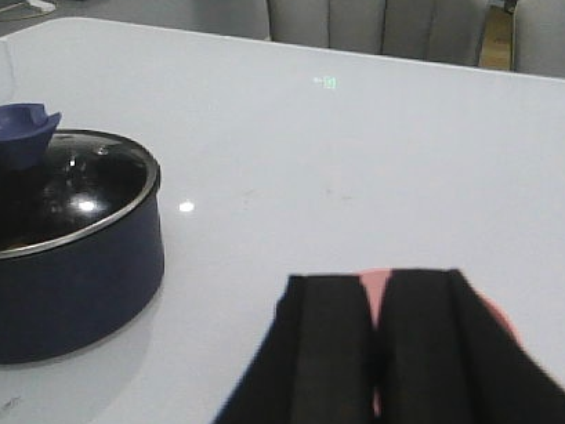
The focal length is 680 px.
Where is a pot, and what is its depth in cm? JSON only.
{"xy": [42, 250], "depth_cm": 39.7}
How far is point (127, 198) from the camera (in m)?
0.459
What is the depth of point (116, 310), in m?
0.454
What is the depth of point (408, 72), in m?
0.941
